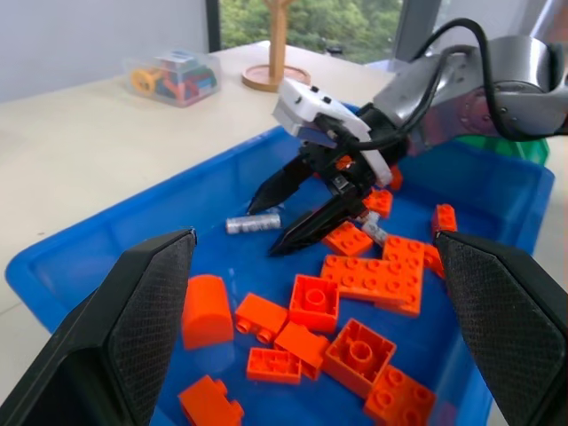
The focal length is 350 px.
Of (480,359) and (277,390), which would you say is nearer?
(480,359)

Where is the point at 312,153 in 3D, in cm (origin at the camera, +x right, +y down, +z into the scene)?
(2.2, -4.8, 27.1)

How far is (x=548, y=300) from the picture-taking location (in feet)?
0.205

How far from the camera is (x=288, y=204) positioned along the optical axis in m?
0.337

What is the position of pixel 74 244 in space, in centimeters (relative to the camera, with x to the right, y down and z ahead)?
(-12.9, 1.8, 21.2)

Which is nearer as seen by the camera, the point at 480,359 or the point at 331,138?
the point at 480,359

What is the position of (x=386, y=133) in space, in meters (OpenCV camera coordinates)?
(0.076, -0.061, 0.258)

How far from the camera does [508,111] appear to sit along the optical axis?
234 millimetres

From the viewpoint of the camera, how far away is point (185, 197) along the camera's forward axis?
0.885 feet

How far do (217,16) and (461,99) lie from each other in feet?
2.896

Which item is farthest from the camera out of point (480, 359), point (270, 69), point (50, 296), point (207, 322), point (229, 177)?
point (270, 69)

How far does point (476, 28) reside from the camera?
23.1 cm

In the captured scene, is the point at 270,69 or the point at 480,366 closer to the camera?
the point at 480,366

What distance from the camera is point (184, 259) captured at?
9.2 centimetres

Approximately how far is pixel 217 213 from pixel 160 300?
9.12 inches

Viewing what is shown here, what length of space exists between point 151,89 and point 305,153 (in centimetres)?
37.3

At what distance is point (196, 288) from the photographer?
220 mm

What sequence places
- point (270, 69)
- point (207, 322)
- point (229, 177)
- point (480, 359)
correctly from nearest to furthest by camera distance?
point (480, 359)
point (207, 322)
point (229, 177)
point (270, 69)

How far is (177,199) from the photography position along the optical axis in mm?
264

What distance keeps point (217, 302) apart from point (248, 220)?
0.098 meters

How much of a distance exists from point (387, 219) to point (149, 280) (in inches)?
11.20

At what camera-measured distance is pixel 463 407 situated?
0.139 metres

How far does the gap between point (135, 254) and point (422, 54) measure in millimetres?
282
